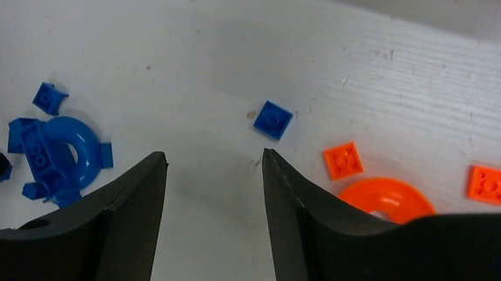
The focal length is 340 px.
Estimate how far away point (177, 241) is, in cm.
19.7
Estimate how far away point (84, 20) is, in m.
0.225
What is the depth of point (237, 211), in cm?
18.9
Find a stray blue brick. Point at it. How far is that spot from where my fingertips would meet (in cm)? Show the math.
Where the fingertips would meet: pixel (213, 158), depth ≈ 14.9 cm
Stray blue brick: pixel (273, 119), depth ≈ 18.3 cm
Forward = object depth - fingertip depth = 18.3 - 14.9 = 3.4 cm
Right of the fingertips ≈ 3.1 cm
Down from the fingertips ≈ -1.6 cm
Distance = √(forward² + right² + down²) = √(3.4² + 3.1² + (-1.6)²) = 4.9 cm
